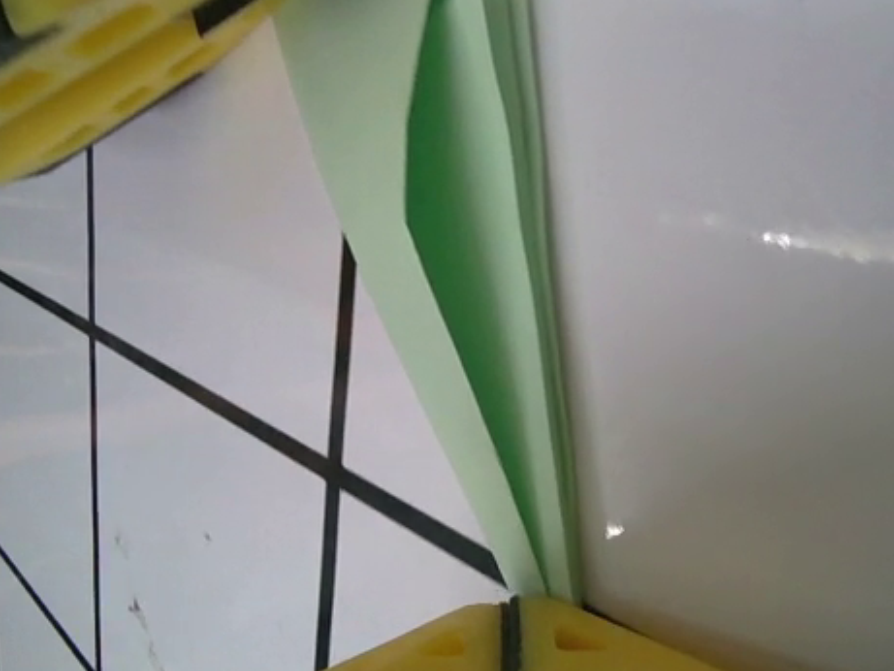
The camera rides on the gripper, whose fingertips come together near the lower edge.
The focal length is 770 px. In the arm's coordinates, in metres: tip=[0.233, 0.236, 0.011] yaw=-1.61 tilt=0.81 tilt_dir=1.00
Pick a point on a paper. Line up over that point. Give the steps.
Paper: pixel (406, 47)
Where the gripper would land: (537, 635)
Error right in the image ≈ -0.015 m
Error up in the image ≈ 0.074 m
Image right, in the arm's axes = (cos(yaw), sin(yaw)) = (cos(-1.61), sin(-1.61)) = (-0.039, -0.999)
Image up, in the arm's axes = (-sin(yaw), cos(yaw)) = (0.999, -0.039)
Move = error right * image right + error up * image up = -0.015 * (-0.039, -0.999) + 0.074 * (0.999, -0.039) = (0.075, 0.012) m
New position = tip + move = (0.233, 0.236) + (0.075, 0.012) = (0.308, 0.248) m
Distance to move = sqrt(0.075^2 + 0.012^2) = 0.076 m
Lined up before moving (within 0.02 m)? 0.076 >= 0.02, so no
